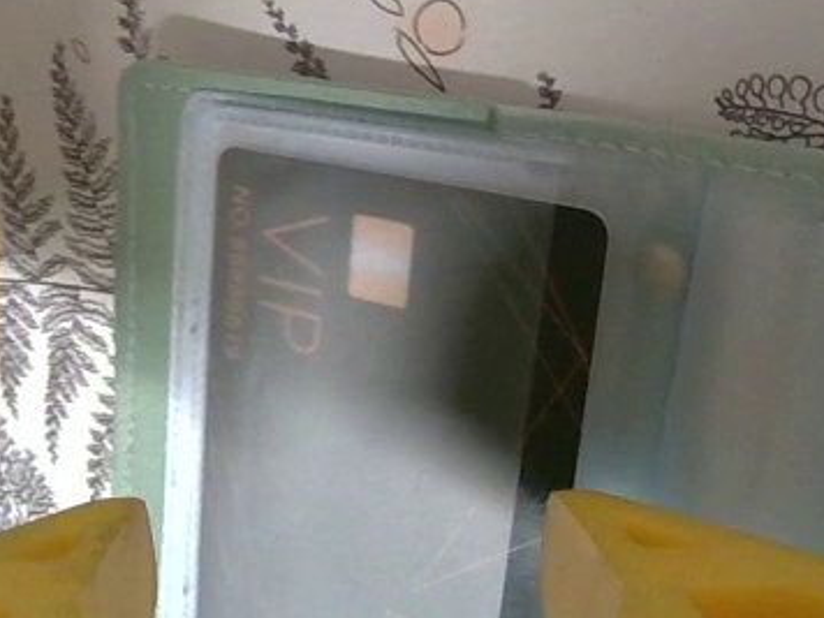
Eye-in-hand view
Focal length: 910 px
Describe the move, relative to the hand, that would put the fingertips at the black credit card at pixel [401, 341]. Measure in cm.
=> right 0.7cm / up 0.6cm / forward 2.6cm
